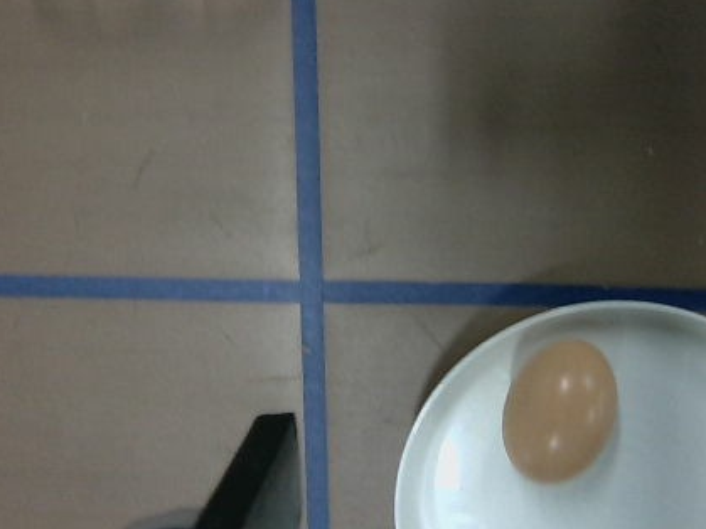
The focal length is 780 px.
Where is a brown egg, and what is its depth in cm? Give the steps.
Position in the image: (561, 398)
Edges: (504, 411), (615, 411)
Size in pixels = 615 - 504 = 111 px
Physical size ~ 4.7 cm
Distance from the camera = focal length * physical size / size in pixels = 780 * 4.7 / 111 = 33.0 cm
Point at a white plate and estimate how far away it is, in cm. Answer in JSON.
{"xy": [674, 504], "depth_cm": 33.7}
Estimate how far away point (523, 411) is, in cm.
31.4
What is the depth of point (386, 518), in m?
0.35
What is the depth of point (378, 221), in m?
0.33
